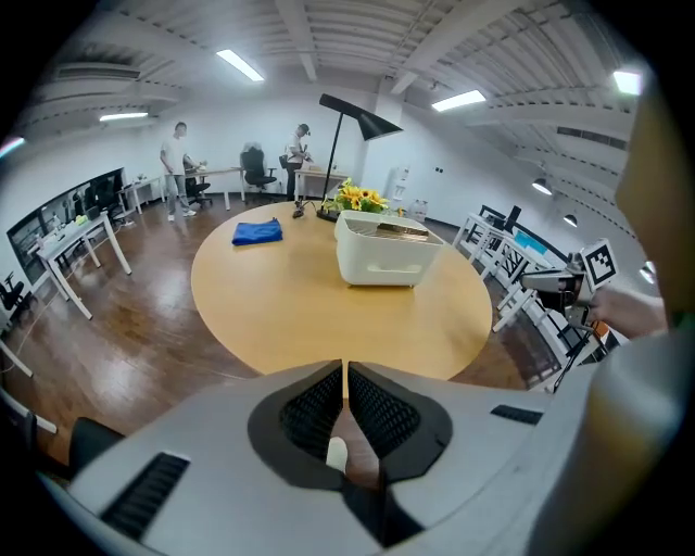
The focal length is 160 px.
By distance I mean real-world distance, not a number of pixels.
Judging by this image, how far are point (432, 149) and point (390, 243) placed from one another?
166.66 inches

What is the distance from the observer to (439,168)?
124.05 inches

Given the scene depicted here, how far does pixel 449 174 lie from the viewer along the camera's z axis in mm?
3174

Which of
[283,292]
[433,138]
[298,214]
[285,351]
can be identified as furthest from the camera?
[433,138]

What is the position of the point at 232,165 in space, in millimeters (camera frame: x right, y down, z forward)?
(-2718, -2572, 2961)

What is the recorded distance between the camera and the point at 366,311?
0.320 metres

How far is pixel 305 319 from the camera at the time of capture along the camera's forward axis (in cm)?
28.4

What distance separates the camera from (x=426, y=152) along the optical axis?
2997mm

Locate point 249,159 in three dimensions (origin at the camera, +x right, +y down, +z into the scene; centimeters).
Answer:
(-204.0, -238.2, 265.4)

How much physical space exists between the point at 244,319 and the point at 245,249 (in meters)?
0.248

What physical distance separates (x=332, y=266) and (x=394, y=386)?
0.366 m

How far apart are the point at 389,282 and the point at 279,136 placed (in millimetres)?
4205

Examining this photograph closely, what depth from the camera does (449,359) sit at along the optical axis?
0.247m

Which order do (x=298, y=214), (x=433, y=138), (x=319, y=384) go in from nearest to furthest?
(x=319, y=384)
(x=298, y=214)
(x=433, y=138)

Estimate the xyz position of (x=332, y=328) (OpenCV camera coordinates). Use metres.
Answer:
(-0.028, 0.095, 0.279)

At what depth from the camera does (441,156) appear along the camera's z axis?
9.785 feet

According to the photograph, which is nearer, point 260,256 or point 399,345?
point 399,345

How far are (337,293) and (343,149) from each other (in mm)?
4200

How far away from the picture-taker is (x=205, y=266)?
1.101 feet

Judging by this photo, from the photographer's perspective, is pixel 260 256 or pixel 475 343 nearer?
pixel 475 343

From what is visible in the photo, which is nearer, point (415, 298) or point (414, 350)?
point (414, 350)

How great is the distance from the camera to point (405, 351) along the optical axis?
0.846 feet

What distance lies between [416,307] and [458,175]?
4.475 metres
